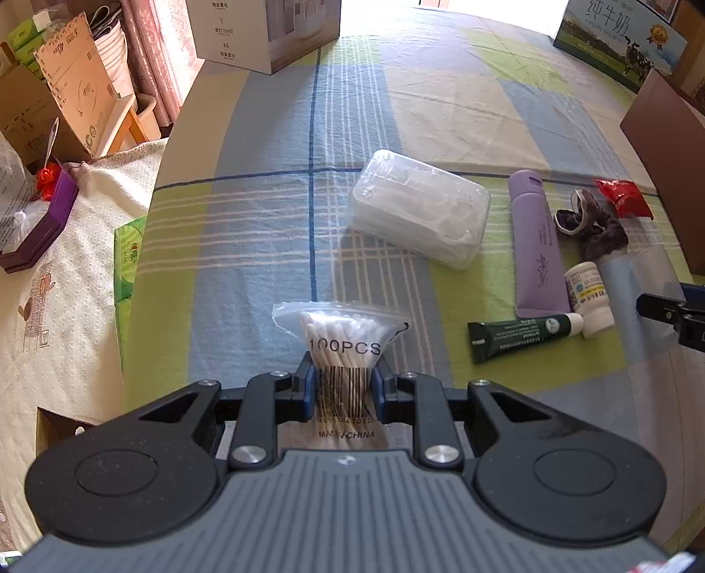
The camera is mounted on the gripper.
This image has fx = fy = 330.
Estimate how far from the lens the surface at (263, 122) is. Around 26.2 centimetres
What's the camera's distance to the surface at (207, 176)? Around 23.3 centimetres
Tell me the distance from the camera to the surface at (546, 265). Around 19.2 centimetres
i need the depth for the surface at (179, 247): Around 20.5 centimetres
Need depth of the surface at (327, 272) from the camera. Around 20.1 centimetres
